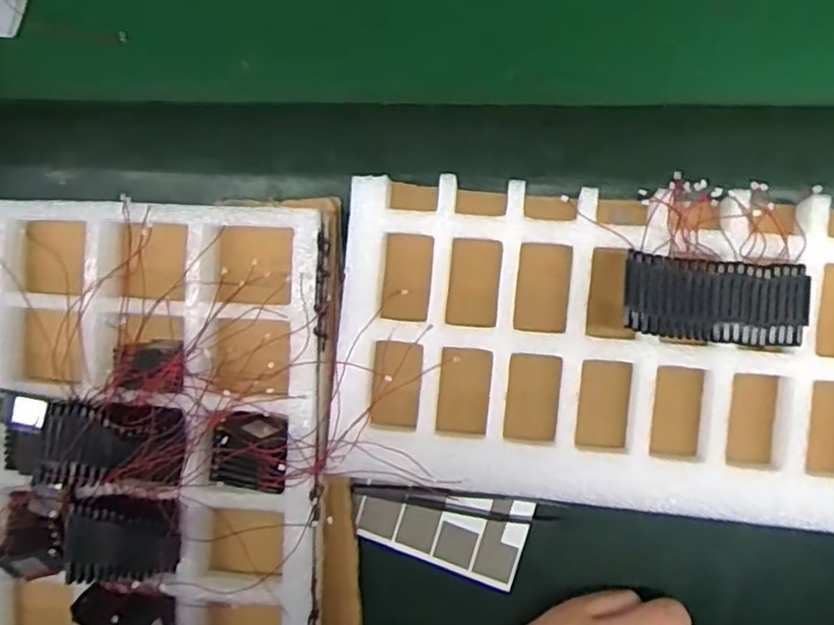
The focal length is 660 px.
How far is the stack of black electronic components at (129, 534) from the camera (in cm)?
33.4
